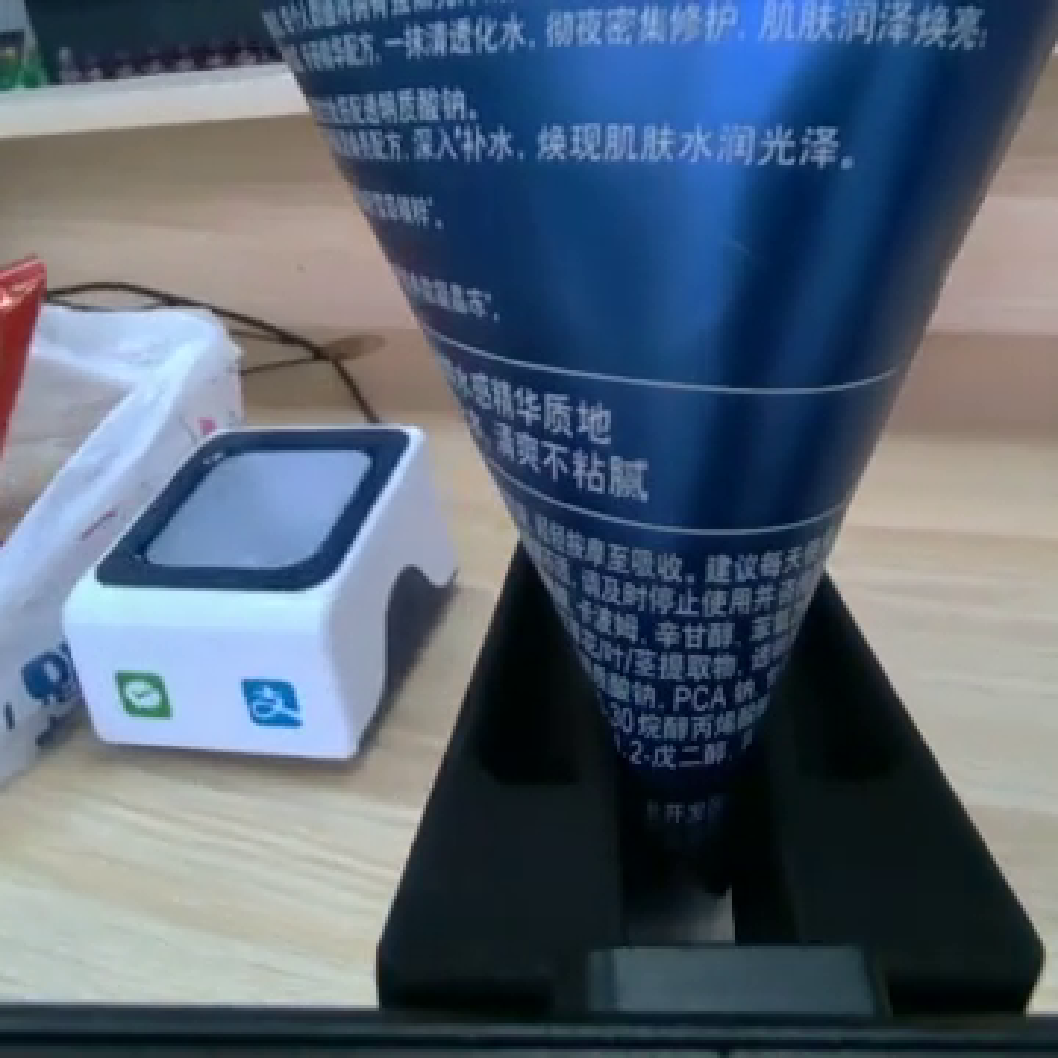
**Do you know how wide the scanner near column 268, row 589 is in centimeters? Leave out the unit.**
12.6

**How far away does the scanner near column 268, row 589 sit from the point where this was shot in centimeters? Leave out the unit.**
29.5

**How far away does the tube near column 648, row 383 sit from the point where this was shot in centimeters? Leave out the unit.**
6.0

